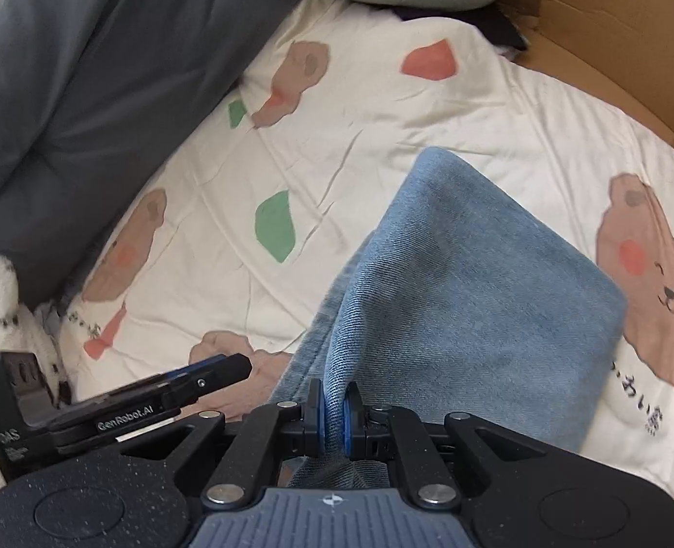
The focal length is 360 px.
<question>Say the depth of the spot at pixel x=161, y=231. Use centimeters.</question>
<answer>46.0 centimeters</answer>
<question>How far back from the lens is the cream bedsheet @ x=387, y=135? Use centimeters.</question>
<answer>39.6 centimeters</answer>
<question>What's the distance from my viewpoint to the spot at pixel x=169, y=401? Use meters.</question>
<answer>0.187 meters</answer>
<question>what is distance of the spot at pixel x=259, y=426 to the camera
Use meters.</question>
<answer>0.081 meters</answer>
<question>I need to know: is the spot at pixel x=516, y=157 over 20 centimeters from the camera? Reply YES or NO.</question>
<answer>YES</answer>
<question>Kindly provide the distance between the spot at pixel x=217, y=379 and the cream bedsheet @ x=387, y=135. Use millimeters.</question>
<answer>321 millimeters</answer>
